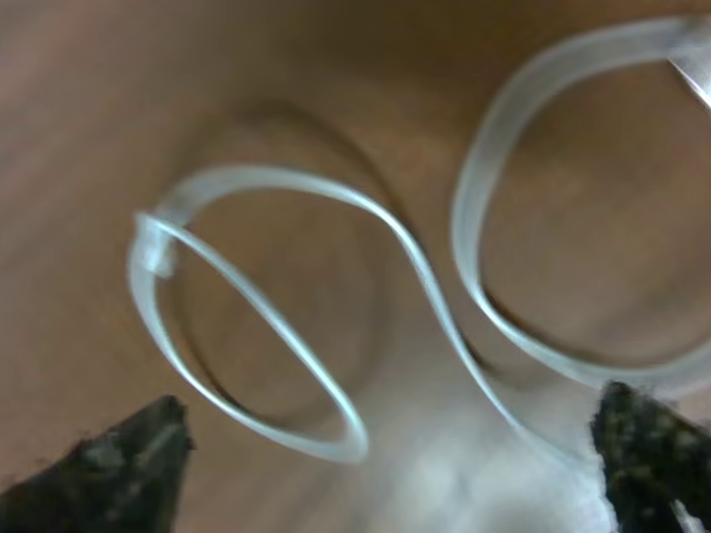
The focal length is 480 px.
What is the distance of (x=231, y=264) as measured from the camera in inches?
7.10

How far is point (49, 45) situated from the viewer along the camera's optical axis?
18.1cm

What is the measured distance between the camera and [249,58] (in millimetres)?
162

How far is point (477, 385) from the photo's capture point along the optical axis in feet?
0.54

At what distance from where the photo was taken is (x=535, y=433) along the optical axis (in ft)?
0.54

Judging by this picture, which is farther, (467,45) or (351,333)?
(351,333)

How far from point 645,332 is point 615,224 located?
3.6cm

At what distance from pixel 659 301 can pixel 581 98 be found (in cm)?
6.7

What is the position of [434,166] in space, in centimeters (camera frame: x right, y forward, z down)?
(2.6, 15.3, -3.2)

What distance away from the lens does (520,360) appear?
160mm

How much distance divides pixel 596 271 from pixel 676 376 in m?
0.04

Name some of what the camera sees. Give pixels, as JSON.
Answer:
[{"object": "white cable", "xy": [264, 178]}]

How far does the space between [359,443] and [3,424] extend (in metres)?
0.17

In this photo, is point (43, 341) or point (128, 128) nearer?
point (128, 128)

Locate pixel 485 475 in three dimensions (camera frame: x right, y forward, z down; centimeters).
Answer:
(4.7, 17.2, 7.6)

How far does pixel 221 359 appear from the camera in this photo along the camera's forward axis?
0.627 ft

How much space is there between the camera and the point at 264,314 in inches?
7.14

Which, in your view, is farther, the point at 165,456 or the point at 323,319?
the point at 323,319
